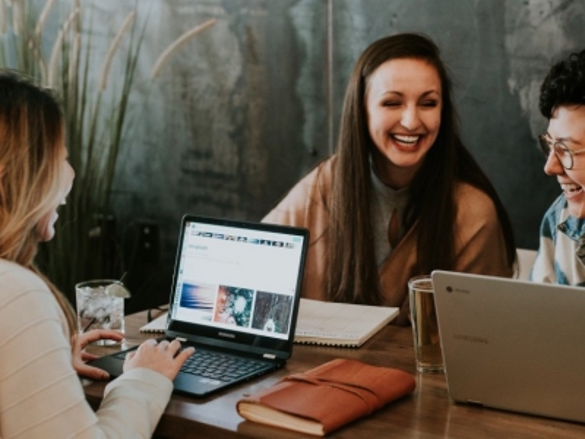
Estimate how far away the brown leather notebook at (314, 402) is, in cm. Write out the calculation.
Endpoints: (236, 407), (416, 383)
True size ≈ 28.0 cm
Apparent size = √((416 − 236)² + (407 − 383)²) = 182 px
Focal length ≈ 1100 px
Distance from the camera = focal length × true size / apparent size = 1100 × 28.0 / 182 = 169.2 cm
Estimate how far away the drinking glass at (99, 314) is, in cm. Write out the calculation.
Endpoints: (102, 279), (102, 346)
True size ≈ 13.2 cm
Apparent size = 346 − 279 = 67 px
Distance from the camera = focal length × true size / apparent size = 1100 × 13.2 / 67 = 216.7 cm
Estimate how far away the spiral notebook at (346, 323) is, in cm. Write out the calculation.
Endpoints: (299, 305), (397, 315)
True size ≈ 19.8 cm
Apparent size = √((397 − 299)² + (315 − 305)²) = 99 px
Distance from the camera = focal length × true size / apparent size = 1100 × 19.8 / 99 = 220.0 cm
